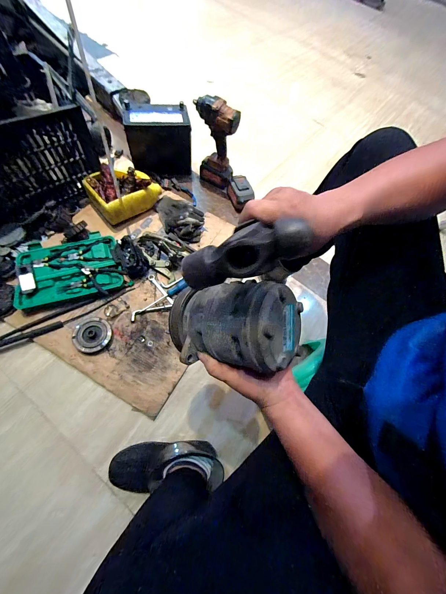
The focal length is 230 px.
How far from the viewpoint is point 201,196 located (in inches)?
36.94

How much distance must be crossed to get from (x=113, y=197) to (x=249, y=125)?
844 millimetres

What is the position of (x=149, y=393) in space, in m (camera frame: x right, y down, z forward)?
(-0.204, 0.268, 0.635)

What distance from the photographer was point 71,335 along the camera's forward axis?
0.667 meters

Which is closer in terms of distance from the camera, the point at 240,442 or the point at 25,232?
the point at 240,442

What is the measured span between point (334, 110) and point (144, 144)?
49.85 inches

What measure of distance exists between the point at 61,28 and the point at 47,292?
1.295 metres

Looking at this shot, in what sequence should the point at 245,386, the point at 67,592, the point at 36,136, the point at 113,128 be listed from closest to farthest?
the point at 245,386 → the point at 67,592 → the point at 36,136 → the point at 113,128

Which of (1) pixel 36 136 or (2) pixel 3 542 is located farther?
(1) pixel 36 136

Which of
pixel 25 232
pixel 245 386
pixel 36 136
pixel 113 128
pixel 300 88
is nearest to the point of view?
pixel 245 386

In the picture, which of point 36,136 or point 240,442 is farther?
point 36,136

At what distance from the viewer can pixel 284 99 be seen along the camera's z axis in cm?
134.8

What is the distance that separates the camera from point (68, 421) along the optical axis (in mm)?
604

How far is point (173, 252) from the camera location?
2.406 ft

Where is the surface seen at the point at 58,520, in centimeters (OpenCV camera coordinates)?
(-38.6, 52.5, 53.6)

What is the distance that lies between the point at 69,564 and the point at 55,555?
3.8 centimetres

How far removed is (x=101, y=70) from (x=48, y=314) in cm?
110.3

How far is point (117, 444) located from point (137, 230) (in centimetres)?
67.2

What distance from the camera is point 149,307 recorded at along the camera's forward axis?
2.363 feet

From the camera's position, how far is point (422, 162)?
0.958ft

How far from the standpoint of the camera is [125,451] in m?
0.560

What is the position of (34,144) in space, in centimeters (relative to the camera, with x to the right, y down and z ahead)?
(-57.3, -46.5, 69.6)

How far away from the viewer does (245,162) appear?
1.197 meters
